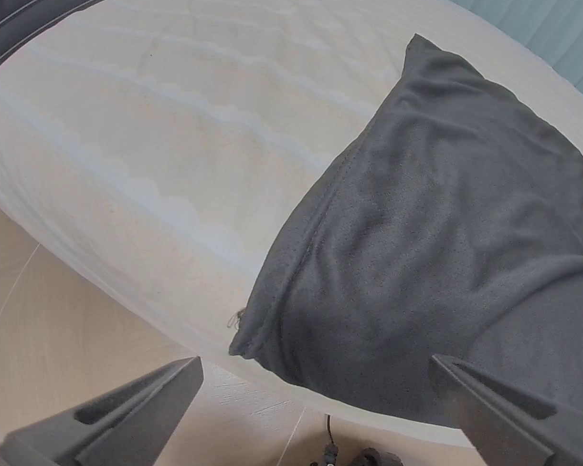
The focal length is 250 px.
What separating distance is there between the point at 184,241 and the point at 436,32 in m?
0.555

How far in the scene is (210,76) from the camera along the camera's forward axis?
183 mm

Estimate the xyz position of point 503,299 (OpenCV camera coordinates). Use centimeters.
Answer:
(13.1, 4.1, 11.9)

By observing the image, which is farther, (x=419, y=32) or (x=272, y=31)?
(x=419, y=32)

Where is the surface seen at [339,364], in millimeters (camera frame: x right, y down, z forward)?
(22, 62, 106)

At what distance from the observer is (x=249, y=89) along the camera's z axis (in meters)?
0.178

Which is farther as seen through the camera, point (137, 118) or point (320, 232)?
point (137, 118)

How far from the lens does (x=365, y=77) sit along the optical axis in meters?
0.211

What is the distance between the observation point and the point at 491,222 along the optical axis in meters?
0.142

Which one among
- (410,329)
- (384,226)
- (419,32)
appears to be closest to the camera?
(410,329)

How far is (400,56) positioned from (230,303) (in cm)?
32.3

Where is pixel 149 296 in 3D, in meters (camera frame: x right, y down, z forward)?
(-0.088, 0.038, 0.139)

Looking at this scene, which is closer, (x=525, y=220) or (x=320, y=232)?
(x=320, y=232)

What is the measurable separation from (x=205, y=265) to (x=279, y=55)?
210 mm

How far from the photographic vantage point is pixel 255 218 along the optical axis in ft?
0.427

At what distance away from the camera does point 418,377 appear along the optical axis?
0.104m

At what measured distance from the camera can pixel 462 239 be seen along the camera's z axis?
0.132 meters

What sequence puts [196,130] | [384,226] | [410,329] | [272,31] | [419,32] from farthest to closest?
[419,32] → [272,31] → [196,130] → [384,226] → [410,329]

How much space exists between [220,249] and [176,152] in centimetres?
7.1

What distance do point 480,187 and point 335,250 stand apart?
0.131 metres

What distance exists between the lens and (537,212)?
0.519 feet

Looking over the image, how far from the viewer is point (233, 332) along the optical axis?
12.5 centimetres

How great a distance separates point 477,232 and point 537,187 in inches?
5.39
